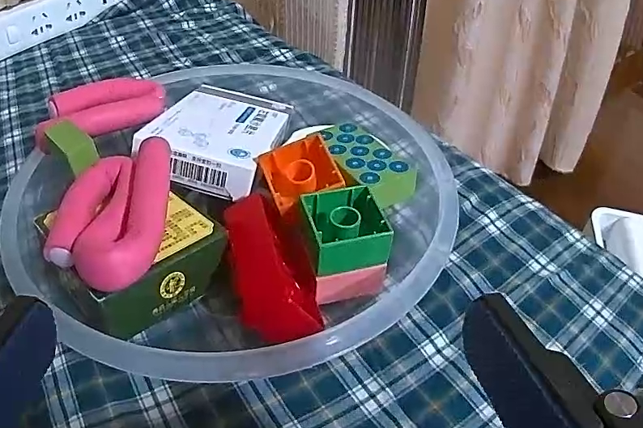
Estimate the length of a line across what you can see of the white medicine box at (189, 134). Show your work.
Physical span ≈ 6.0 cm
Edge pixels: (148, 124), (263, 153)
Span in the image = sqrt((263 - 148)^2 + (153 - 124)^2) = 119 px
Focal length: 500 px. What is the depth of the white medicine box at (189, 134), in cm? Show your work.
Distance from the camera = focal length * physical span / span in the image = 500 * 6.0 / 119 = 25.2 cm
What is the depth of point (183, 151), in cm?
23.2
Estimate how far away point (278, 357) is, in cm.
15.6
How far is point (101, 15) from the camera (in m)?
0.511
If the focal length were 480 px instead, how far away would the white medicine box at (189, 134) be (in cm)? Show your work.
Distance from the camera = focal length * physical span / span in the image = 480 * 6.0 / 119 = 24.2 cm
